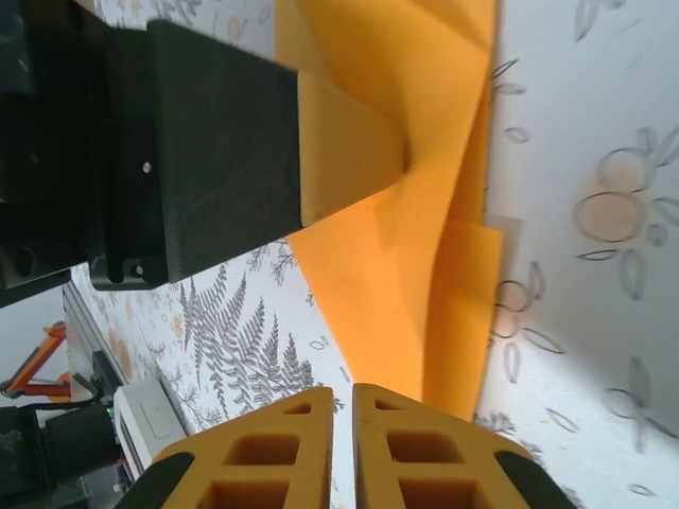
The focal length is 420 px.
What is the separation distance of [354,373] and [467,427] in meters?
0.086

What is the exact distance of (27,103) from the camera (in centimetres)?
8.2

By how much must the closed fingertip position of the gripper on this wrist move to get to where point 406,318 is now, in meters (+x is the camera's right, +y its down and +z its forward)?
(0.020, -0.014, 0.039)

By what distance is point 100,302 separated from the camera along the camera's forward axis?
456mm

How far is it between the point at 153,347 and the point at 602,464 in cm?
32.3

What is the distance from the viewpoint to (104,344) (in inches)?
18.52

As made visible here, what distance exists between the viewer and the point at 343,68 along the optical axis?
0.139 metres

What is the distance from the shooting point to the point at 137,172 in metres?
0.100

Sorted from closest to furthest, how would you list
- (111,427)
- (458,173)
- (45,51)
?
(45,51)
(458,173)
(111,427)

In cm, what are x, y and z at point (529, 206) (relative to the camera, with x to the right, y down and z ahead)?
(4.6, -1.2, 10.2)

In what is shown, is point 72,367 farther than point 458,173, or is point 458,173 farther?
point 72,367

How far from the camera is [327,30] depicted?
5.53 inches

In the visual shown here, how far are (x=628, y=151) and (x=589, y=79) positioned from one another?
18 millimetres

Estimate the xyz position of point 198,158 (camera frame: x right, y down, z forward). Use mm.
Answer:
(-32, -22, 94)

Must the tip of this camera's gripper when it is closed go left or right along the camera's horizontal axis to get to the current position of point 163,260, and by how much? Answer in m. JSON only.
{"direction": "left", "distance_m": 0.045}

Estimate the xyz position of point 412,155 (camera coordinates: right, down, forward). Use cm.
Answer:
(2.1, -2.9, 12.1)

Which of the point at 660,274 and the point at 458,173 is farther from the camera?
the point at 458,173

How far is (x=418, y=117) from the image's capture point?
0.119m

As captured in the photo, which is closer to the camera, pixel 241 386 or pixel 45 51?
pixel 45 51

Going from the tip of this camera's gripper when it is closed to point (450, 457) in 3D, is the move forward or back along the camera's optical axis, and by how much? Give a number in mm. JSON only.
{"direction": "back", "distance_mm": 25}

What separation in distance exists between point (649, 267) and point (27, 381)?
82.4 centimetres

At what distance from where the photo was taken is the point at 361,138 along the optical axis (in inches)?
4.20

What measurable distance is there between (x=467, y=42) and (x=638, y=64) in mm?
38

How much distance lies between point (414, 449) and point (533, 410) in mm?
51

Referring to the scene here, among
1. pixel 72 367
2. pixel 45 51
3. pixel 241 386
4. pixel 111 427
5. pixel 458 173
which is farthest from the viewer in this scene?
pixel 72 367

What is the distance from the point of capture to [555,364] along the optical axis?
102 millimetres

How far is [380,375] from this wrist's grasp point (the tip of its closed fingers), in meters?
0.054
